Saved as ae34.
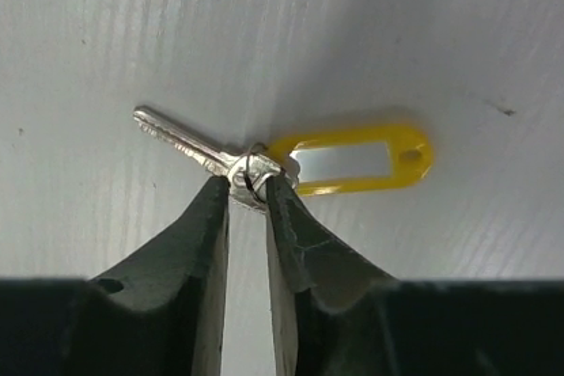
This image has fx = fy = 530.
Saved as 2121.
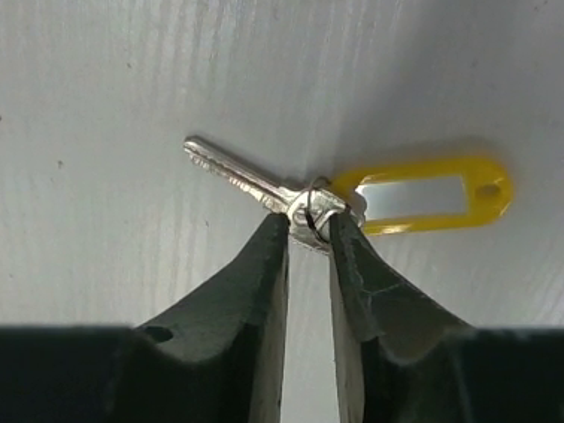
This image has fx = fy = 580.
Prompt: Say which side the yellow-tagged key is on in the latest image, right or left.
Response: right

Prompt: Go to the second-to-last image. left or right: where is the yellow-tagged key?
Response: right

